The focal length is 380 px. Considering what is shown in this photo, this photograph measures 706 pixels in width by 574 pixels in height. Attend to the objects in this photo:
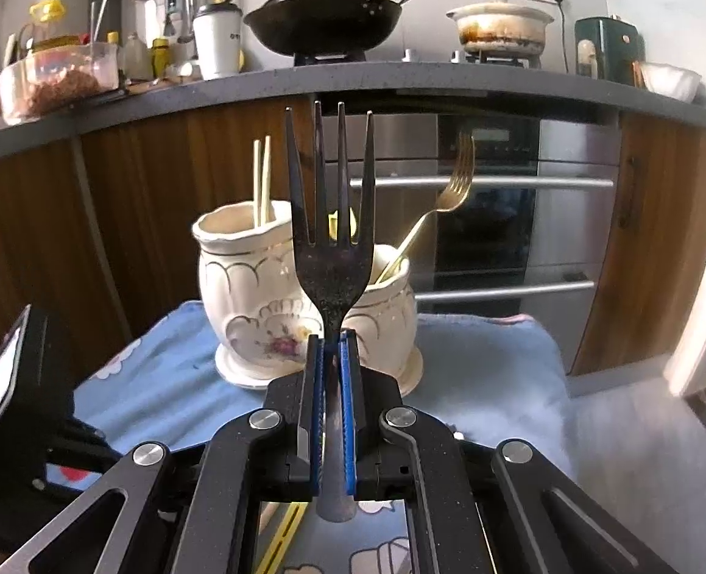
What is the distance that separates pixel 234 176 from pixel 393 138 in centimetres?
27.5

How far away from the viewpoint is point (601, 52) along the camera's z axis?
29.94 inches

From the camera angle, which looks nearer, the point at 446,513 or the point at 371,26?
the point at 446,513

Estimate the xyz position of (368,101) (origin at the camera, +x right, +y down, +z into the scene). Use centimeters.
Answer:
(2.9, -31.4, 58.3)

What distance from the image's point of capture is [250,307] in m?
0.264

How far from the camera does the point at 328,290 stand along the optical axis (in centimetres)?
11.6

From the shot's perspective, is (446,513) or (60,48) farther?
(60,48)

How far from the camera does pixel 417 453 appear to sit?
0.229 ft

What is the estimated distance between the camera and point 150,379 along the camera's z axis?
0.322 meters

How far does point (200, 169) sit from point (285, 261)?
1.396 ft

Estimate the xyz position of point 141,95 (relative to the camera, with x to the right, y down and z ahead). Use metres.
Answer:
(-0.352, -0.312, 0.493)

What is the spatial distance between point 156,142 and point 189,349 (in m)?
0.411

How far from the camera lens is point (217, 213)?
0.973ft

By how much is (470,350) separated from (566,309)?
1.685 feet

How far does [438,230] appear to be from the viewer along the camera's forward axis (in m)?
0.646

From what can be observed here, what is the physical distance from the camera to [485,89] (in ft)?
1.655
